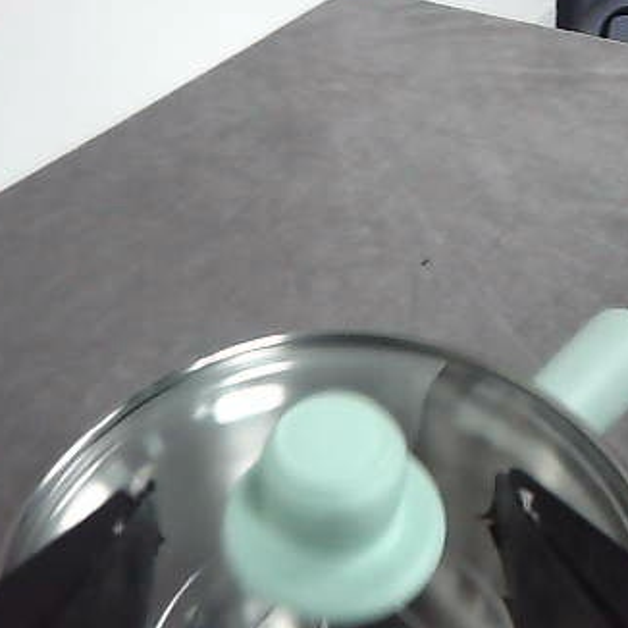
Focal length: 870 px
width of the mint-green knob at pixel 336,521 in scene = 0.04 metres
